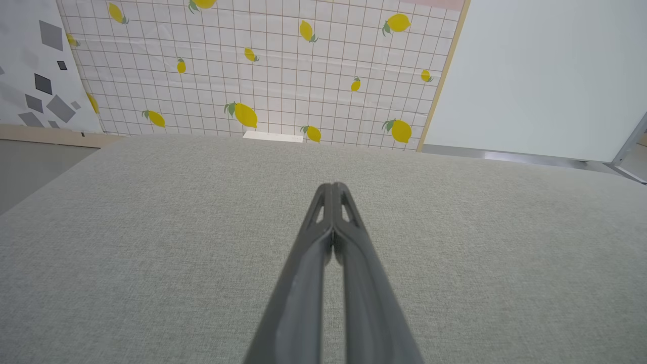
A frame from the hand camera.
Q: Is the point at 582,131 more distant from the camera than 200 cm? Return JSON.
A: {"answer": false}
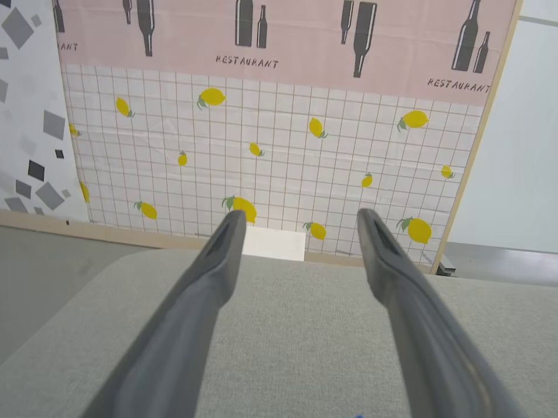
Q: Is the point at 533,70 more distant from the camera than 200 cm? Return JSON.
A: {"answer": false}
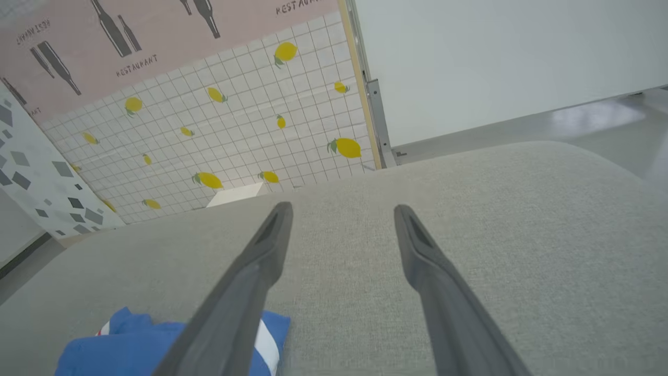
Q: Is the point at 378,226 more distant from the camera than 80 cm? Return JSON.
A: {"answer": false}
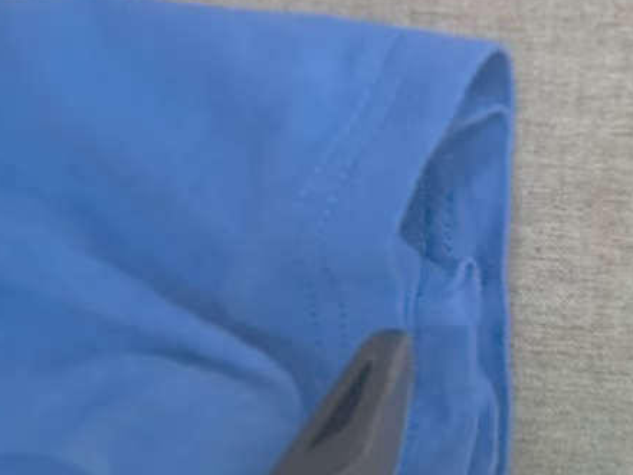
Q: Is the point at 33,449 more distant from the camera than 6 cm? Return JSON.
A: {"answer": true}
